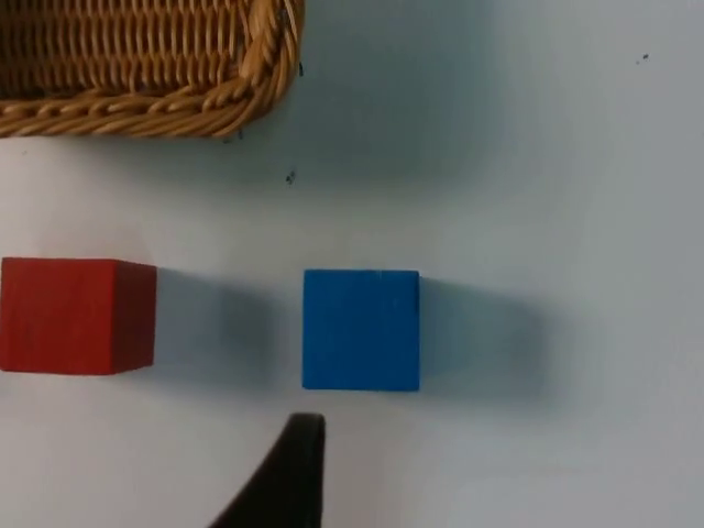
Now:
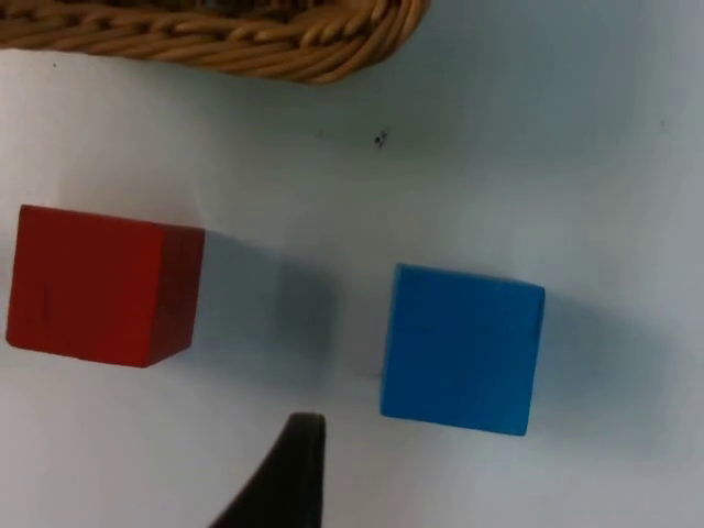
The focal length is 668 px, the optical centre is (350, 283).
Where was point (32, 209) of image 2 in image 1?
[11, 260]
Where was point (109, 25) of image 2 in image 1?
[58, 113]
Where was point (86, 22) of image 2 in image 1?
[40, 113]
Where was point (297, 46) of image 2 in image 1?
[200, 111]
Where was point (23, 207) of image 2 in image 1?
[4, 259]
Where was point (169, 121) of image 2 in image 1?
[119, 183]
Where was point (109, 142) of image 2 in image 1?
[72, 206]
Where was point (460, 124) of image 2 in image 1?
[351, 158]
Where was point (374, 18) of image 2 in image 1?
[253, 84]
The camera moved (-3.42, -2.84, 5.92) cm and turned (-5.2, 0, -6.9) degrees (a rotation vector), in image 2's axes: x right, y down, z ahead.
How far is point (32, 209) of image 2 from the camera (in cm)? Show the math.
In image 1: (11, 260)
Lens distortion: small
Without the rotation = (11, 260) rotated by (5.2, 0, 6.9) degrees = (17, 158)
Disparity in y = 158 - 209 = -51 px
Pixels from centre = 158 - 283 = -125 px
Depth = (focal length · move down - pixels from centre · move ahead) / disparity = (668 · (-2.84) - (-125) · 5.92) / (-51) = (-1897.12 - (-740)) / (-51) = -1157.12 / (-51) = 22.7 cm
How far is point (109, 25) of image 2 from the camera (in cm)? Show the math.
In image 1: (58, 113)
Lens distortion: small
Without the rotation = (58, 113) rotated by (5.2, 0, 6.9) degrees = (76, 11)
Disparity in x = 76 - 109 = -33 px
Pixels from centre = 76 - 350 = -274 px
Depth = (focal length · move right - pixels from centre · move ahead) / disparity = (668 · (-3.42) - (-274) · 5.92) / (-33) = (-2284.56 - (-1622.08)) / (-33) = -662.48 / (-33) = 20.1 cm
